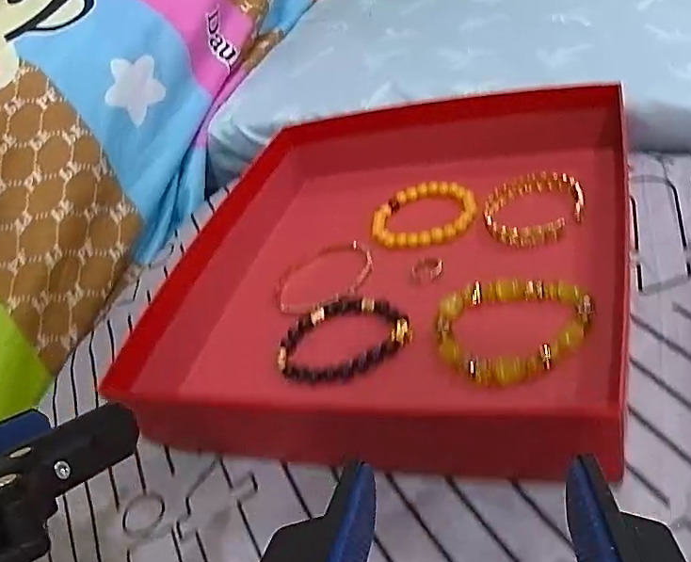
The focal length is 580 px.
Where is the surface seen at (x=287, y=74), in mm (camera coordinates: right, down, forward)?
(-63, -201, 549)

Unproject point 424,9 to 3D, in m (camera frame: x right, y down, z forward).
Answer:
(0.072, -0.294, 0.580)

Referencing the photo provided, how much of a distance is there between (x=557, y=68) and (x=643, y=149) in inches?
3.77

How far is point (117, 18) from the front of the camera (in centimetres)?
46.8

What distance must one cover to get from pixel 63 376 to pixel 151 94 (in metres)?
0.250

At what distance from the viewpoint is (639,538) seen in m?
0.079

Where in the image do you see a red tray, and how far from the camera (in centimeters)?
[374,443], 21.2 centimeters

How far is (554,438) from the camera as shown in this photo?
6.83 inches

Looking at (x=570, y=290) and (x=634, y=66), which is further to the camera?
(x=634, y=66)

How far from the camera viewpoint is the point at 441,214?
1.145ft

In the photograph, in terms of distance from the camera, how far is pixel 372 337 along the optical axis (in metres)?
0.293

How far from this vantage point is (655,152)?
321mm

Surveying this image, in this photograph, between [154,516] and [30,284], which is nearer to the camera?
[154,516]

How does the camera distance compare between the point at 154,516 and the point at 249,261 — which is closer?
the point at 154,516

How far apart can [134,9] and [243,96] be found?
0.143 metres

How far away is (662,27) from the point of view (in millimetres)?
387

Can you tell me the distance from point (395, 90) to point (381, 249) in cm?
15.1

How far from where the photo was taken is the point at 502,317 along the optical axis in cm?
26.8
